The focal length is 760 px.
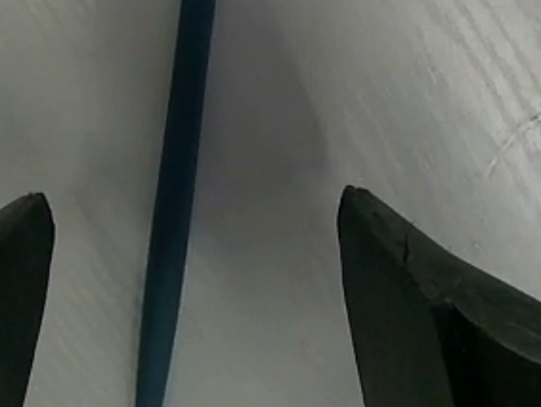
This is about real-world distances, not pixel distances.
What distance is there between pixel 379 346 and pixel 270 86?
0.205ft

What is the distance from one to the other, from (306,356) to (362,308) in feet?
0.20

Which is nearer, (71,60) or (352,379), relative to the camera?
(71,60)

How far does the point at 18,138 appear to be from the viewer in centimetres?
16.1

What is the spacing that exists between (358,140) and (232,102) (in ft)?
0.09

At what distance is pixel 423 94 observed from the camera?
0.512 feet

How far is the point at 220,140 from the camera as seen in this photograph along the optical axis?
16.1 cm

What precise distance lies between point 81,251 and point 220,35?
6.0 cm

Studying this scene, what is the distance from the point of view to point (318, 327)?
18.1cm

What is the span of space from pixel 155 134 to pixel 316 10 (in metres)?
0.04

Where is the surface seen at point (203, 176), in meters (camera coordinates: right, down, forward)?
(-0.015, -0.006, 0.164)

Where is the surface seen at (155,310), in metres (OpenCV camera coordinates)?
(-0.027, 0.024, 0.178)

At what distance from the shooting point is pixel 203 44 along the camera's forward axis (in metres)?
0.15

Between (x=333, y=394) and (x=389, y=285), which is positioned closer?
(x=389, y=285)

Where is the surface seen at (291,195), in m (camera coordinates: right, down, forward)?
(0.004, -0.002, 0.166)

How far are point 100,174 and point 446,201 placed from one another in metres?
0.07

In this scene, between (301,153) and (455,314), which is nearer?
(455,314)

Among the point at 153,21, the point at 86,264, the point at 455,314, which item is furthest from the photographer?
the point at 86,264

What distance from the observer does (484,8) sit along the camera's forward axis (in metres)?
0.15

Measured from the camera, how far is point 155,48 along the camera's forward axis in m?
0.15

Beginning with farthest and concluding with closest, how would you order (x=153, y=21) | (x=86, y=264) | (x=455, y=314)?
(x=86, y=264)
(x=153, y=21)
(x=455, y=314)

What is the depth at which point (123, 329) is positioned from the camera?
0.18 m

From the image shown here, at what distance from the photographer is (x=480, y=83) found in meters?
0.15
